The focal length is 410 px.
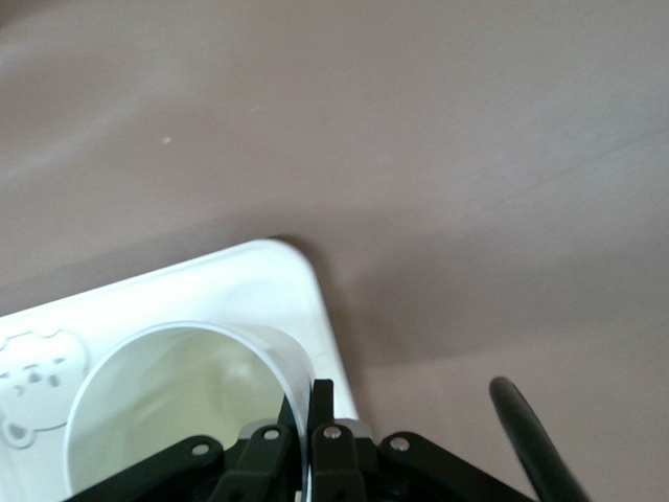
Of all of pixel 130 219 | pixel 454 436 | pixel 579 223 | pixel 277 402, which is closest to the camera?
pixel 277 402

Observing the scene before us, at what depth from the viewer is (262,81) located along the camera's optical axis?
0.257 m

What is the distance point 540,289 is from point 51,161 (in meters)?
0.343

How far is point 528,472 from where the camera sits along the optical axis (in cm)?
12.5

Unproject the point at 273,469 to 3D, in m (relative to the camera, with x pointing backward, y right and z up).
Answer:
(-0.097, -0.015, -0.052)

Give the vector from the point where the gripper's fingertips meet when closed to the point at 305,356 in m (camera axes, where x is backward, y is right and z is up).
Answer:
(-0.076, -0.008, -0.002)

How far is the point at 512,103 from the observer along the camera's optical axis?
23.5 centimetres

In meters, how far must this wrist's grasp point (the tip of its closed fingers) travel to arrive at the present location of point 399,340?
0.110

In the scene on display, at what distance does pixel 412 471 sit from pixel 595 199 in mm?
206

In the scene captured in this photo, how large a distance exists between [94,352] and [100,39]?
222 millimetres

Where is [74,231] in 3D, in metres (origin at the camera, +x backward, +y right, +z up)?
(-0.291, -0.191, 0.015)

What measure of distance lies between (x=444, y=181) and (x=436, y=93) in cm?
5.2

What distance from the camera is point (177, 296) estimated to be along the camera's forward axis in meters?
0.280

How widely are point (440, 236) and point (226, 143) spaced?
0.151 m

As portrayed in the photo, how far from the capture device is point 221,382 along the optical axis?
0.653ft

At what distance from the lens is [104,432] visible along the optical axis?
14.7 centimetres

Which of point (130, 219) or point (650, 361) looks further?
point (130, 219)

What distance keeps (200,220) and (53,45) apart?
159 millimetres

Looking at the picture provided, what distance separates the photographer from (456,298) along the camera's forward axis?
252mm

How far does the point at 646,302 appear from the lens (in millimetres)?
234

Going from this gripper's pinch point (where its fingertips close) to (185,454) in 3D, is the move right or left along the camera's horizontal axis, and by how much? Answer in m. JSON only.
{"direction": "left", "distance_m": 0.029}

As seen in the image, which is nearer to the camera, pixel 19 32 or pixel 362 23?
pixel 362 23

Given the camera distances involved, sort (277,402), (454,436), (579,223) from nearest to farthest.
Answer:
1. (277,402)
2. (579,223)
3. (454,436)

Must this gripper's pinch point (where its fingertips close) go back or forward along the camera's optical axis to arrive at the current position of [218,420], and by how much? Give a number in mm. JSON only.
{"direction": "forward", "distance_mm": 32}

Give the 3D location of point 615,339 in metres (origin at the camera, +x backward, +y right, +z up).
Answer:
(-0.239, 0.166, -0.052)

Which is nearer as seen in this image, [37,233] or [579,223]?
[579,223]

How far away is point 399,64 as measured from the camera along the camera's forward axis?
0.243 meters
